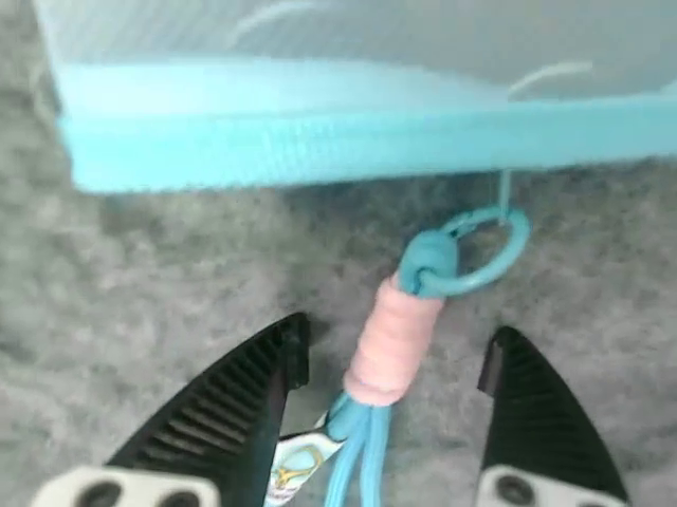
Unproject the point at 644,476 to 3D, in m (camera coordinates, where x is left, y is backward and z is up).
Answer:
(-0.098, -0.157, -0.074)

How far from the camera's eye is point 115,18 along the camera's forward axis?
0.096m

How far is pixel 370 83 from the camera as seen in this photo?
0.102 m

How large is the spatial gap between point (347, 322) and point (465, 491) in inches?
3.15

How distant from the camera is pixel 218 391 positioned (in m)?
0.100

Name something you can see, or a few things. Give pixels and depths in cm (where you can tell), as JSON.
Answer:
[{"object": "pouch", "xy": [317, 149], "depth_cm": 9.4}, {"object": "pink-sleeved zipper cord", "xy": [385, 344]}]

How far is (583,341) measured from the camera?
0.134 m

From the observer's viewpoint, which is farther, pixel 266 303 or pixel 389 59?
pixel 266 303

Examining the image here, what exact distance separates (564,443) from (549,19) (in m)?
0.083

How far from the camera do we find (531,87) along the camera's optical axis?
10.3 centimetres

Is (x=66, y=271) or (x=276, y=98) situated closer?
(x=276, y=98)

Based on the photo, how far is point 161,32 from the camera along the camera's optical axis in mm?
98

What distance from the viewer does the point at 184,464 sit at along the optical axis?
82mm

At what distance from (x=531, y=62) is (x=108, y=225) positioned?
104 mm

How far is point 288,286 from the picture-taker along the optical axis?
0.125m

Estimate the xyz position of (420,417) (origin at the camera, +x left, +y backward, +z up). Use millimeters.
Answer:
(-23, -149, -51)

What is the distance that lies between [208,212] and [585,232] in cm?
9.3
